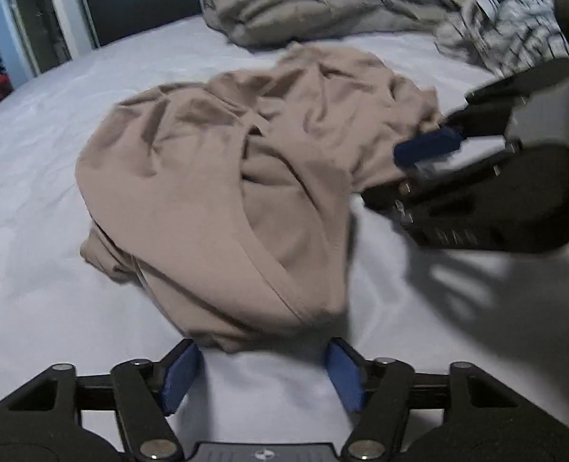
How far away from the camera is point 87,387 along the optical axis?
0.081 meters

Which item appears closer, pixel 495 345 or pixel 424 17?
pixel 495 345

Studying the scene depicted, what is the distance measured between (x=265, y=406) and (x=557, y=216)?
0.441ft

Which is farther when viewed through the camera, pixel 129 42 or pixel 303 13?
pixel 129 42

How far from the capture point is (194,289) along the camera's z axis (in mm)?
151

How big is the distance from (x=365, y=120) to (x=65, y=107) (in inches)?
21.89

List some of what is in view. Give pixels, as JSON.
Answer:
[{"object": "crumpled beige T-shirt", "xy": [243, 172]}]

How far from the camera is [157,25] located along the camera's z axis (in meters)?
2.056

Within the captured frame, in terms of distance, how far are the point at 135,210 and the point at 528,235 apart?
20.1cm

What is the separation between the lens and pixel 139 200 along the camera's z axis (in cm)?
21.0

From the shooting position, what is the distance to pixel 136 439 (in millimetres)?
58

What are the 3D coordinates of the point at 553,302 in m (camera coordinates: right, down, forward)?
(0.151, 0.035, 0.154)

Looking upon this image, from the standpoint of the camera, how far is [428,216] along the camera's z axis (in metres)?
0.148

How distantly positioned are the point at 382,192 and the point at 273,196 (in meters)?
0.065

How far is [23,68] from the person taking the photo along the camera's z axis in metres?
2.561

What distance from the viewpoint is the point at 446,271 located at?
0.178m

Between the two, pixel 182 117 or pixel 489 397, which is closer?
pixel 489 397

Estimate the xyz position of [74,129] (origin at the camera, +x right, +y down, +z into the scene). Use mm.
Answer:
(-290, -149, 421)
